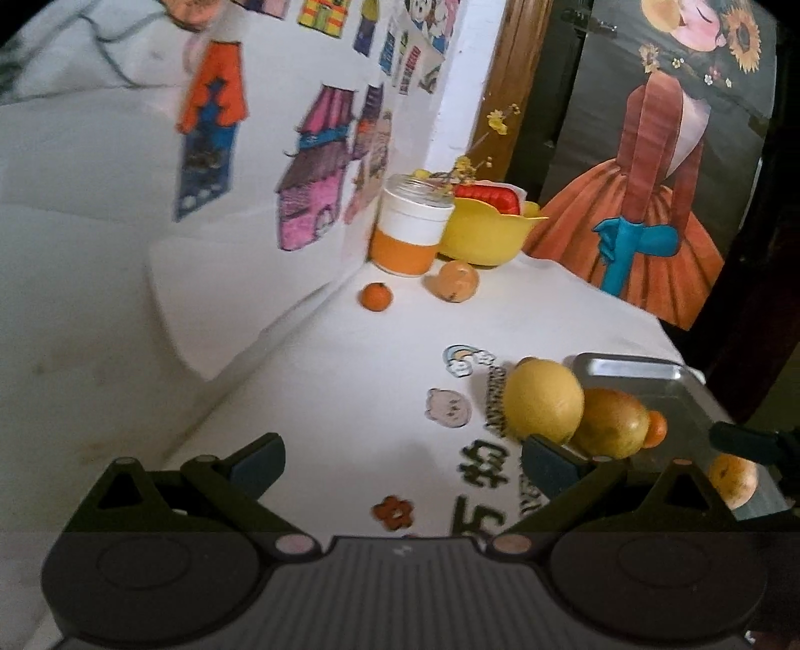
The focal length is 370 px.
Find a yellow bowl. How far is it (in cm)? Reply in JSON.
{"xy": [487, 234], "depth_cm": 45.3}
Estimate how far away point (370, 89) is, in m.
0.222
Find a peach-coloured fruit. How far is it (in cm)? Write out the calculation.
Position in the image: (455, 280)
Edge pixels: (445, 300), (468, 264)
Apparent size = √((468 − 445)² + (300 − 264)²) = 43 px
True size ≈ 4.8 cm
Depth = focal length × true size / apparent size = 370 × 4.8 / 43 = 41.3 cm
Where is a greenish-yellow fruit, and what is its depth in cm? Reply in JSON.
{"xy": [615, 425], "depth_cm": 21.6}
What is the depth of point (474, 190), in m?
0.474
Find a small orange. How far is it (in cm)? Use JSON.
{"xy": [657, 429], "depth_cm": 24.9}
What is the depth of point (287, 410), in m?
0.217
